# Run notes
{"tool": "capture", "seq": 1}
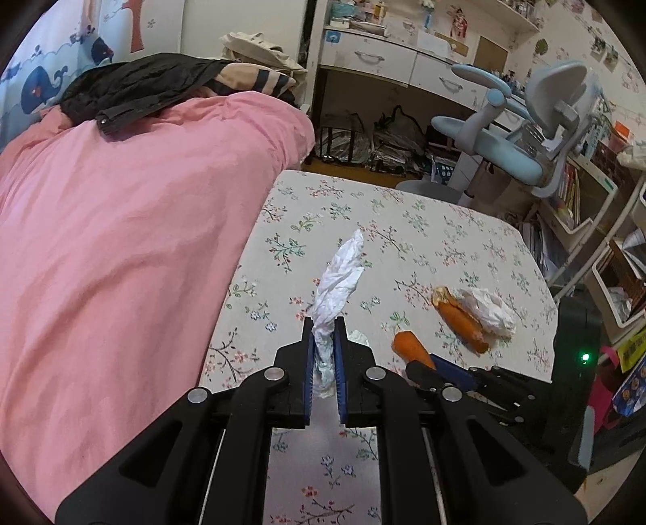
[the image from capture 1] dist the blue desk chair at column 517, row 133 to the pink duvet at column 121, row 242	120.2 cm
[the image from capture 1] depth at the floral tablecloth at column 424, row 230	35.5 cm
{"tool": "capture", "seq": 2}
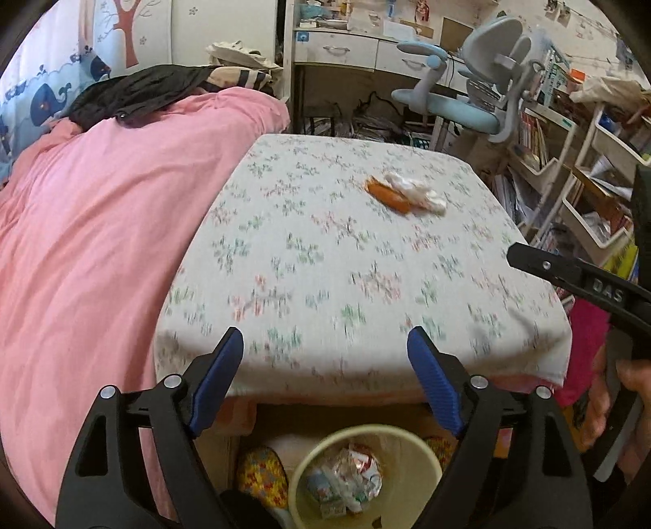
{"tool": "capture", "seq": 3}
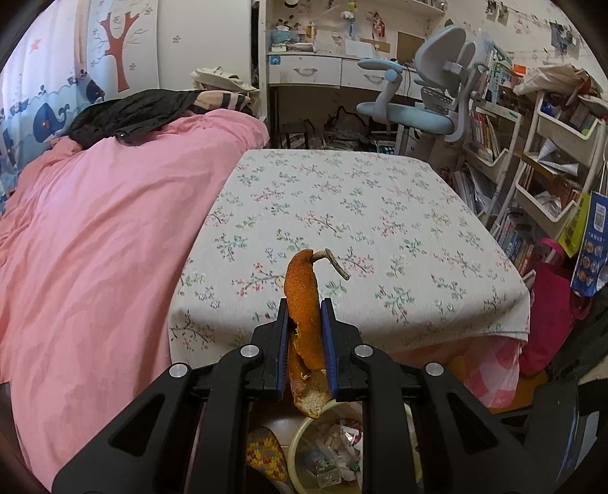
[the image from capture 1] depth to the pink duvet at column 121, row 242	17.1 cm
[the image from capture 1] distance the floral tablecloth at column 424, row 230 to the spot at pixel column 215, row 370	33.2 cm
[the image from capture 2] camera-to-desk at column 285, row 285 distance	23.6 cm
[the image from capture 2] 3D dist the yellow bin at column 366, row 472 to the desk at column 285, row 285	46.1 cm
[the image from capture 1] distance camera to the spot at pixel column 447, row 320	24.6 cm
